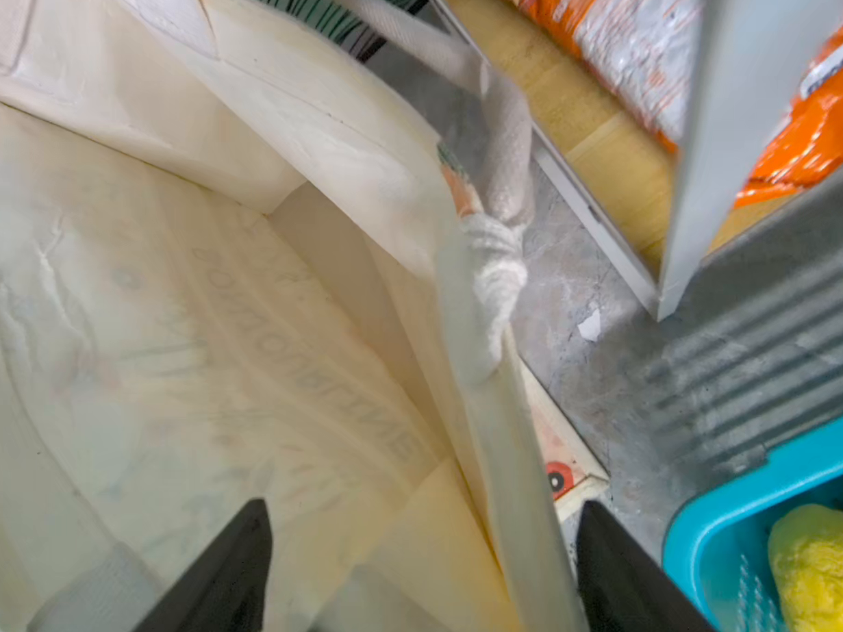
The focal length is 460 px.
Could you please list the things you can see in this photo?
I can see an open cream-coloured bag with a knotted rope handle, orange packaging on a wooden shelf, a teal basket holding something yellow, a grey floor and two dark gripper fingers.
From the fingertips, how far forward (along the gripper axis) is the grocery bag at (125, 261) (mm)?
155
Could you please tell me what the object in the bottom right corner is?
It is a teal plastic basket with something yellow inside it.
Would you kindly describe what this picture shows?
The picture shows a close view into an open, pale bag held near a gripper, with shelving and a grey floor beside it.
